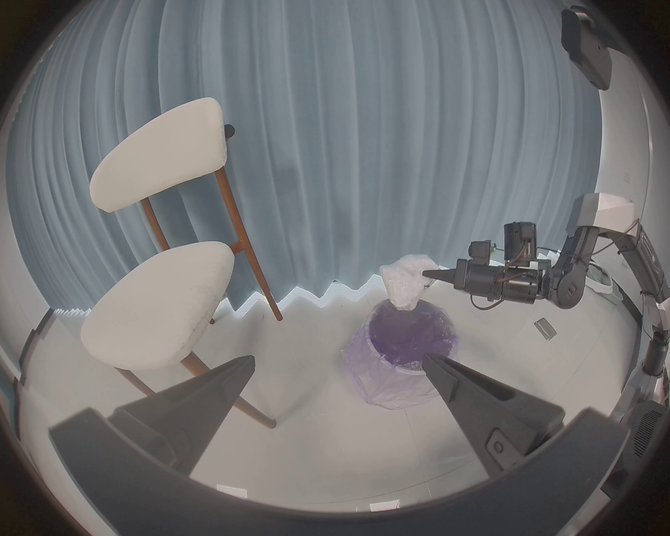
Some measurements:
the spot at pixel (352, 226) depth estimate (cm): 65
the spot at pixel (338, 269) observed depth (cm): 84
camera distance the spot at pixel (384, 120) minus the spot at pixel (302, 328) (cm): -21
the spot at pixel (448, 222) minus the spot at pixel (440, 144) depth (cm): 13
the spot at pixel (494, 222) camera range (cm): 74
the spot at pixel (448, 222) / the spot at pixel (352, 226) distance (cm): 43
